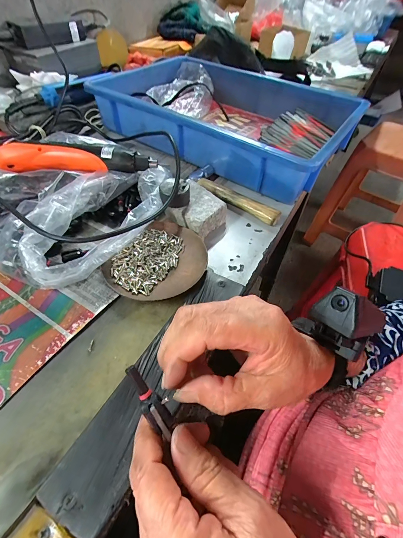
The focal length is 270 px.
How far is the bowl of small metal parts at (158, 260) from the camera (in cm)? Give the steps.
Endpoints: (120, 295), (195, 232)
Real size ~ 11.1 cm
Size in pixels = sqrt((195 - 120)**2 + (295 - 232)**2) = 98 px
Depth = focal length * real size / size in pixels = 270 * 11.1 / 98 = 30.6 cm
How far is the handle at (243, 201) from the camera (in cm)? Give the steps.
Endpoints: (198, 180), (278, 220)
Real size ~ 13.0 cm
Size in pixels = sqrt((278 - 198)**2 + (220 - 180)**2) = 89 px
Depth = focal length * real size / size in pixels = 270 * 13.0 / 89 = 39.4 cm
